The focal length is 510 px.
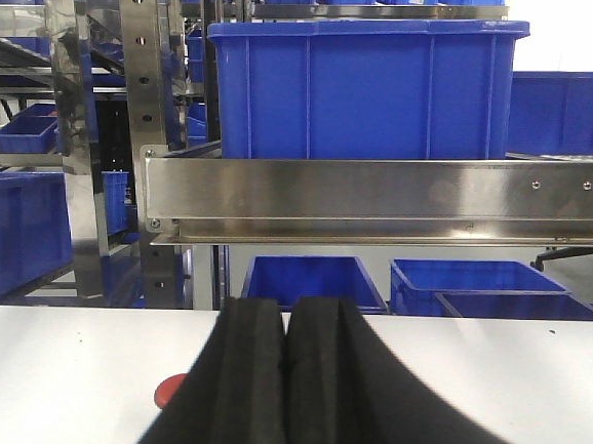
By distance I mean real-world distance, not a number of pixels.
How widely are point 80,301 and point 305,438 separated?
0.775m

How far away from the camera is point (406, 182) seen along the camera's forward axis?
588mm

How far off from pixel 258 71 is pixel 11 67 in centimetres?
78.3

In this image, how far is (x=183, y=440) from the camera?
0.409ft

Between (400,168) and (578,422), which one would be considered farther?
(400,168)

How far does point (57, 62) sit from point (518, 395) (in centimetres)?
62.0

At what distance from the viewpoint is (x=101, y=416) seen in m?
0.460

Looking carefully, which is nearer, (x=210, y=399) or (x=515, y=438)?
(x=210, y=399)

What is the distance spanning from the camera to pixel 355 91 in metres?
0.580

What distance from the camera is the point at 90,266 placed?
2.453 feet

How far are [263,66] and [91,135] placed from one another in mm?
292

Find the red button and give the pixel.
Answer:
(170,389)

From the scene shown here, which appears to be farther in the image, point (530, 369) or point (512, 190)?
point (512, 190)

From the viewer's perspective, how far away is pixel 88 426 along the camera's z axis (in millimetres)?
413

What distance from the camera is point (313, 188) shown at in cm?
58.5

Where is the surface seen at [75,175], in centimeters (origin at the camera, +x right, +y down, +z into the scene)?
(-31.0, -6.5, 70.6)

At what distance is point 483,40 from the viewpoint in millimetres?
572

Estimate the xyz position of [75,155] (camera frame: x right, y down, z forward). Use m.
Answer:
(-0.308, -0.093, 0.700)
